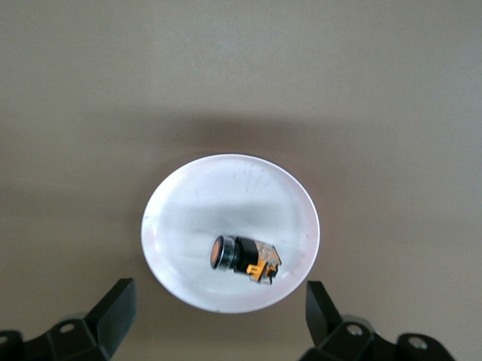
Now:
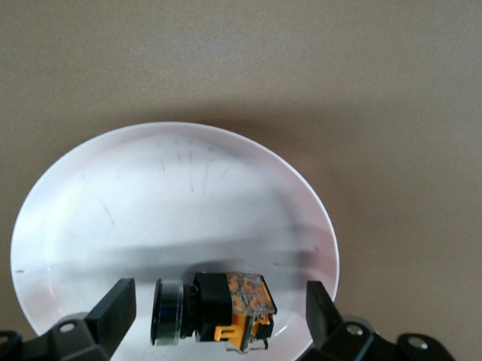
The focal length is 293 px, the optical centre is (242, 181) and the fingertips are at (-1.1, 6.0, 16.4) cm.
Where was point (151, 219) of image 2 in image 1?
[219, 201]
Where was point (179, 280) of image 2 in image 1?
[231, 238]
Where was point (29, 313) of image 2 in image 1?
[144, 242]
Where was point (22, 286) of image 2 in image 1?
[145, 225]
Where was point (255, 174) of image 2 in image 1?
[283, 189]
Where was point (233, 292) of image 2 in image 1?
[258, 250]
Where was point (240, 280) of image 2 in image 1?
[262, 246]
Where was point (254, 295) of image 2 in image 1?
[269, 253]
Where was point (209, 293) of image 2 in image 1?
[247, 248]
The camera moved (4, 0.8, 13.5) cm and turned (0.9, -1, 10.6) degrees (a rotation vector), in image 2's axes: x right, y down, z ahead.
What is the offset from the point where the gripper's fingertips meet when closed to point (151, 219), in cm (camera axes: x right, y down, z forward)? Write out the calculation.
In image 1: (219, 201)
Lens distortion: small
Without the rotation = (219, 201) rotated by (-0.9, 1, -10.6) degrees = (229, 209)
Disparity in x = 229 - 151 = 78 px
Pixels from centre = 229 - 242 = -13 px
Depth = (focal length * move right - pixels from centre * move ahead) / disparity = (293 * 4 - (-13) * 13.5) / 78 = (1172 - (-175.5)) / 78 = 1347.5 / 78 = 17.3 cm
Right of the camera = (x - centre x) * depth / focal length = (151 - 242) * 17.3 / 293 = -5.4 cm
Down from the camera = (y - centre y) * depth / focal length = (219 - 181) * 17.3 / 293 = 2.2 cm
Offset = (right, down, depth) - fingertips = (-5.4, 2.2, 17.3) - (-1.1, 6.0, 16.4) = (-4.3, -3.8, 0.9) cm
If I closed now, would that point be between the fingertips? no
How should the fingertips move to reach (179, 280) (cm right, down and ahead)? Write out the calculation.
In image 1: (231, 238)
Lens distortion: small
Without the rotation = (231, 238) rotated by (-0.9, 1, -10.6) degrees = (247, 243)
Disparity in x = 247 - 179 = 68 px
Pixels from centre = 247 - 242 = 5 px
Depth = (focal length * move right - pixels from centre * move ahead) / disparity = (293 * 4 - 5 * 13.5) / 68 = (1172 - 67.5) / 68 = 1104.5 / 68 = 16.2 cm
Right of the camera = (x - centre x) * depth / focal length = (179 - 242) * 16.2 / 293 = -3.5 cm
Down from the camera = (y - centre y) * depth / focal length = (280 - 181) * 16.2 / 293 = 5.5 cm
Offset = (right, down, depth) - fingertips = (-3.5, 5.5, 16.2) - (-1.1, 6.0, 16.4) = (-2.4, -0.5, -0.2) cm
If I closed now, would that point be between the fingertips? maybe
